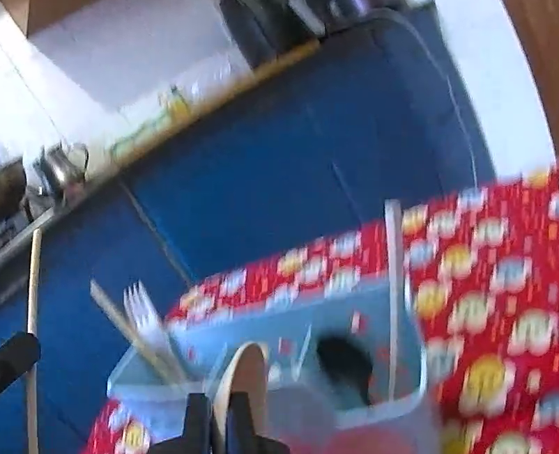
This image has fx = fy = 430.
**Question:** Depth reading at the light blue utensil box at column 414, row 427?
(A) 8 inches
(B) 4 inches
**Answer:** (A) 8 inches

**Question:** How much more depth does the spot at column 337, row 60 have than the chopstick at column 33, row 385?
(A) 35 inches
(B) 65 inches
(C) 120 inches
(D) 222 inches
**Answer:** (A) 35 inches

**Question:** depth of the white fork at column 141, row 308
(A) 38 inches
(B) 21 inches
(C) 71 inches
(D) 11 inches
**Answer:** (D) 11 inches

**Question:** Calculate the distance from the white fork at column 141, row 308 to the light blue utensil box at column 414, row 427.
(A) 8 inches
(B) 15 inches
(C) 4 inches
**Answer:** (A) 8 inches

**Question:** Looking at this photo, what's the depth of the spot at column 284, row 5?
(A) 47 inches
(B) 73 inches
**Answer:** (A) 47 inches

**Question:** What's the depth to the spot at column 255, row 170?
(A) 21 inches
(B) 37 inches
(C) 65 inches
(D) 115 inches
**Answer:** (B) 37 inches

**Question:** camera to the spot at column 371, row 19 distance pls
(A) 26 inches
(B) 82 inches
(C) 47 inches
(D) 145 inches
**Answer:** (C) 47 inches

